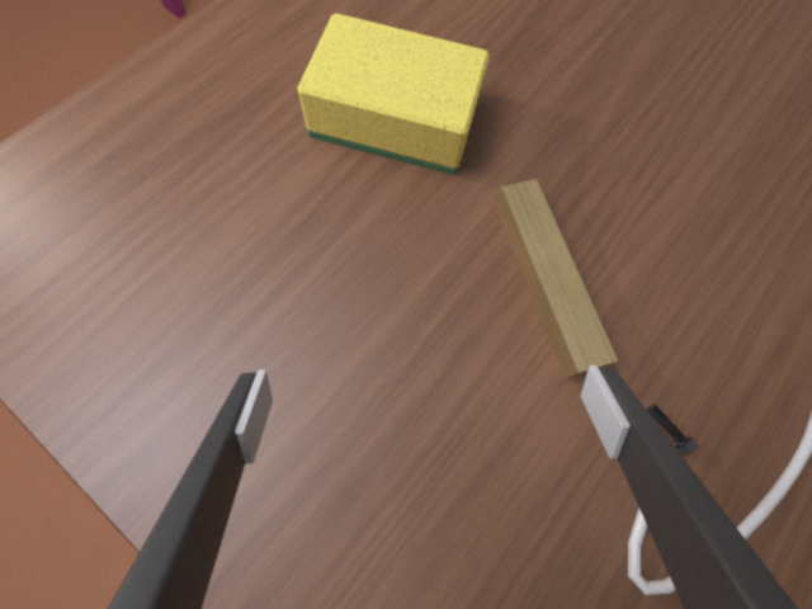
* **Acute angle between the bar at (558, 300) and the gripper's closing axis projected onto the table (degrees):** 75
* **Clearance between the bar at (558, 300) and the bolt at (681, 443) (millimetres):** 30
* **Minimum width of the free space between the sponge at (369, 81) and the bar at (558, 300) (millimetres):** 31
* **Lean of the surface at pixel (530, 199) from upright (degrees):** 90
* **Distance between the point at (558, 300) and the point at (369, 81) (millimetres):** 165
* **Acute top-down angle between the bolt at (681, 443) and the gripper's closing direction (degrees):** 53
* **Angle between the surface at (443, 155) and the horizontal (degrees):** 90
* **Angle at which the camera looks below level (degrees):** 70
